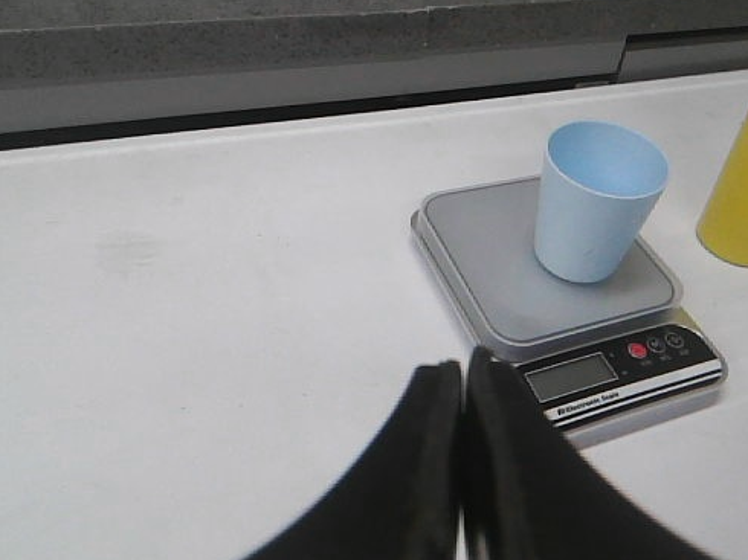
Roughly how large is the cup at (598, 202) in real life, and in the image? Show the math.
True span ~ 10.1 cm
Edges: (581, 283), (615, 125)
Span in the image = sqrt((615 - 581)**2 + (283 - 125)**2) = 162 px
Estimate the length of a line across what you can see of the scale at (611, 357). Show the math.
True span ~ 20.8 cm
Edges: (464, 189), (677, 416)
Span in the image = sqrt((677 - 464)**2 + (416 - 189)**2) = 311 px
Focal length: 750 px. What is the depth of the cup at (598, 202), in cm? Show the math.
Distance = focal length * true span / span in the image = 750 * 10.1 / 162 = 46.8 cm
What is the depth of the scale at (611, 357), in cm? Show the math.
Distance = focal length * true span / span in the image = 750 * 20.8 / 311 = 50.2 cm
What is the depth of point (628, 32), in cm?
70.7
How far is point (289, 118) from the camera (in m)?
0.64
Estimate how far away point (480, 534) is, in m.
0.09
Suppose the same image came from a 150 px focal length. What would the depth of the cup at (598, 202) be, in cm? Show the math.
Distance = focal length * true span / span in the image = 150 * 10.1 / 162 = 9.4 cm
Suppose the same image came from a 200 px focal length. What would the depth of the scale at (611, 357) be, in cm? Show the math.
Distance = focal length * true span / span in the image = 200 * 20.8 / 311 = 13.4 cm
